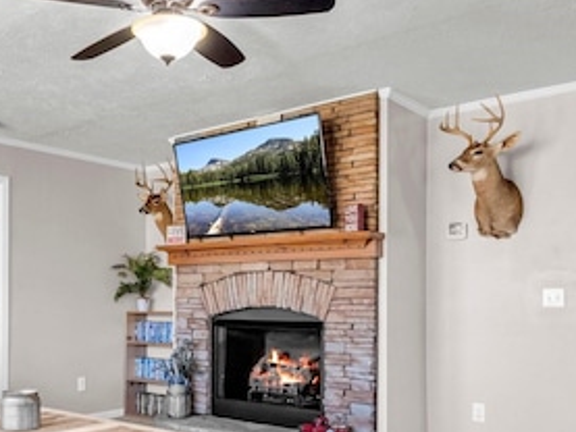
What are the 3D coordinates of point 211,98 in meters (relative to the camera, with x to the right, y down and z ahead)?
(-0.51, -0.73, 4.43)

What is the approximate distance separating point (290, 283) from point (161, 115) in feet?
4.80

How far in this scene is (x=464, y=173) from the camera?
15.5 ft

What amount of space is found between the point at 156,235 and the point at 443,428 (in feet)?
10.4

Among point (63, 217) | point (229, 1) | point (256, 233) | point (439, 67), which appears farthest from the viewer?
point (63, 217)

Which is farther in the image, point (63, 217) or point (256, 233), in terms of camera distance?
point (63, 217)

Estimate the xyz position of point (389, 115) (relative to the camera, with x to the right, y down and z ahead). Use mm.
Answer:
(594, -598, 4513)

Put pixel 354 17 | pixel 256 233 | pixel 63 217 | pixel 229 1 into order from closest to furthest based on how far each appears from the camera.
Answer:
pixel 229 1
pixel 354 17
pixel 256 233
pixel 63 217

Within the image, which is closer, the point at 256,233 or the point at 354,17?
the point at 354,17

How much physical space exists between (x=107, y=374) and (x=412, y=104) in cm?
338

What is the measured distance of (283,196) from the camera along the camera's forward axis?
464 centimetres

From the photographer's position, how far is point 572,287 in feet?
14.1

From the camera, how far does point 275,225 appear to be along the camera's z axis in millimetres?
4695

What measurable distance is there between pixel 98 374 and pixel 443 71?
3701mm

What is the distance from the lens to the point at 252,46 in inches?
140

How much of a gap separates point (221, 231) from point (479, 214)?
5.53 feet

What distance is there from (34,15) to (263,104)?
1890mm

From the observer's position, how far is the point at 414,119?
4.79 meters

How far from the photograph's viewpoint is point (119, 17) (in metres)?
3.18

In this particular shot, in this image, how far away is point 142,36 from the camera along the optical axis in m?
2.52

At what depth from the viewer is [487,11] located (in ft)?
10.9

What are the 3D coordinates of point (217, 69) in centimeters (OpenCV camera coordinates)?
(-41, -79, 388)

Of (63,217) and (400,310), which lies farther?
(63,217)
